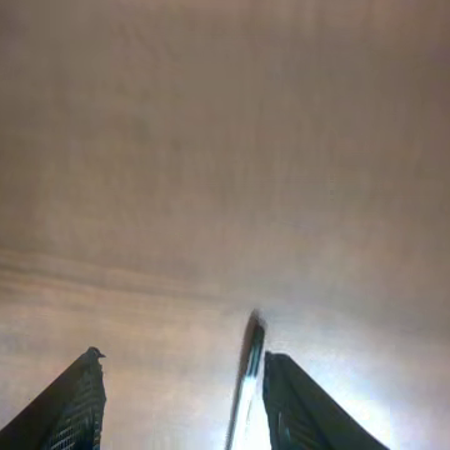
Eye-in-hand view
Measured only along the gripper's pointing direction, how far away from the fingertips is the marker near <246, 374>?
20.5 cm
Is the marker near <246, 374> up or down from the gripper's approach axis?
down
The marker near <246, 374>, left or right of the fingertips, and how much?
right by 5.3 cm
